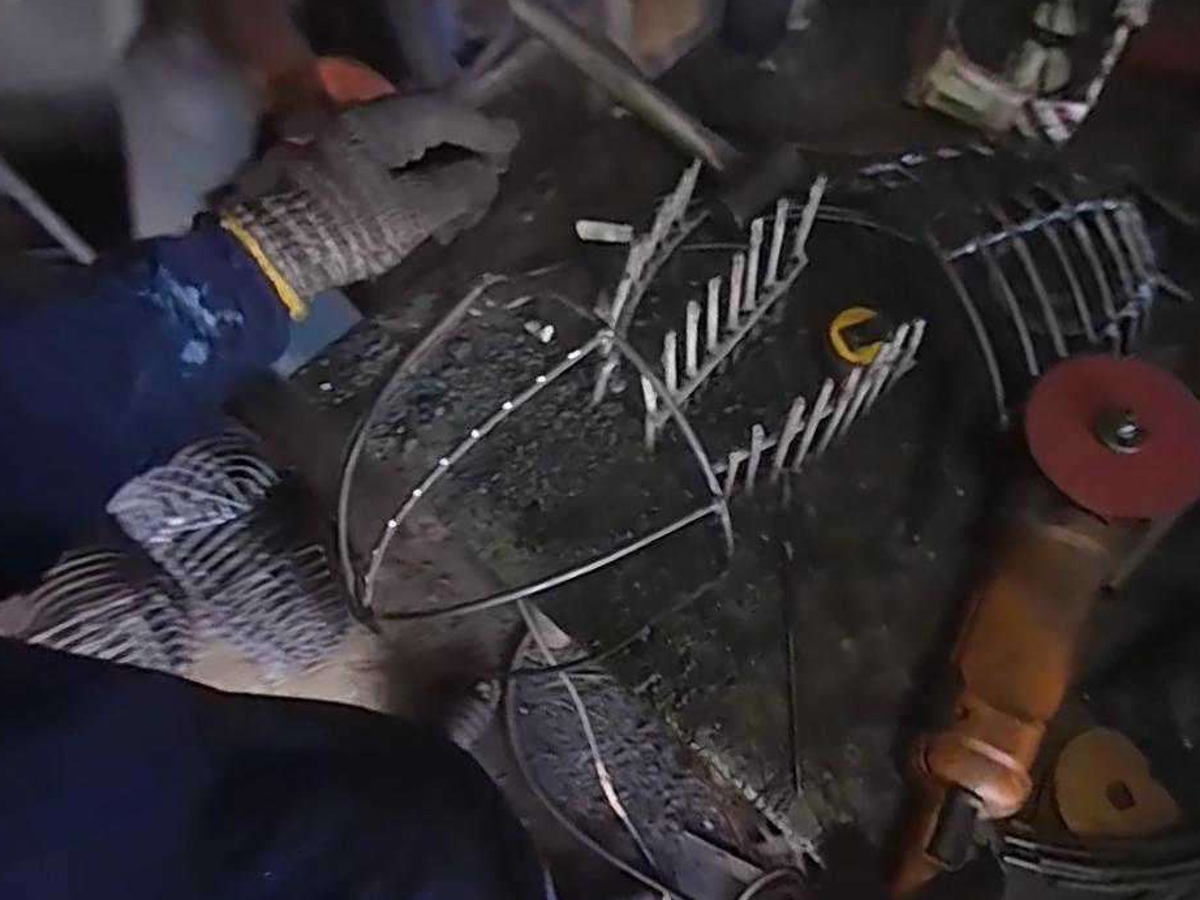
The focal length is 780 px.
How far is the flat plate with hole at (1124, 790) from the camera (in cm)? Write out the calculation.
Opposite edges: (1054, 802), (1177, 803)
Physical size ~ 7.2 cm
Size in pixels = sqrt((1177 - 1054)**2 + (803 - 802)**2) = 123 px
Distance = focal length * physical size / size in pixels = 780 * 7.2 / 123 = 45.7 cm
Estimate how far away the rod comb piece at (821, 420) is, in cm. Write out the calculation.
Opposite edges: (720, 485), (920, 347)
Physical size ~ 14.6 cm
Size in pixels = sqrt((920 - 720)**2 + (485 - 347)**2) = 243 px
Distance = focal length * physical size / size in pixels = 780 * 14.6 / 243 = 46.9 cm
